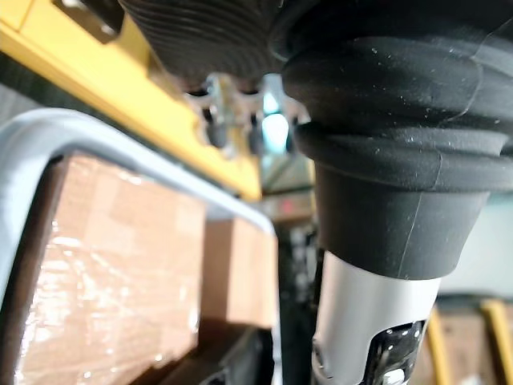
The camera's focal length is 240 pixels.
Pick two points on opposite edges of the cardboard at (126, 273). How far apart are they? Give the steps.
Real size ≈ 12.6 cm
Opposite edges: (29, 268), (200, 277)
Size in the image = √((200 - 29)² + (277 - 268)²) = 171 px
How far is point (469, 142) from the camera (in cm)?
5.9
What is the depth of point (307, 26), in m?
0.062
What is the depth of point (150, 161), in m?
0.198
